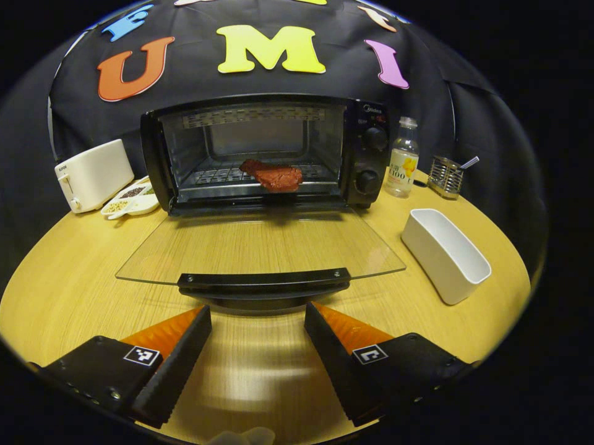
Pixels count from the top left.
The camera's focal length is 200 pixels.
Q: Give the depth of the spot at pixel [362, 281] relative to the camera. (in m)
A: 0.187
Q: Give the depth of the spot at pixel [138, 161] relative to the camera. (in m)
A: 0.427
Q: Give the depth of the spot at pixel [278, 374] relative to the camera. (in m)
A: 0.100
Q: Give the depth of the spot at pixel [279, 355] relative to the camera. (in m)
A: 0.115
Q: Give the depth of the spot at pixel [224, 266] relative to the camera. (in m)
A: 0.194
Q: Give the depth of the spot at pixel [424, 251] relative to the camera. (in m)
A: 0.196
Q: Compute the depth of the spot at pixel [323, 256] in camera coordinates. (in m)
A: 0.217
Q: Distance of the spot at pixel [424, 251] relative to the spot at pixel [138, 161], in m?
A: 0.708
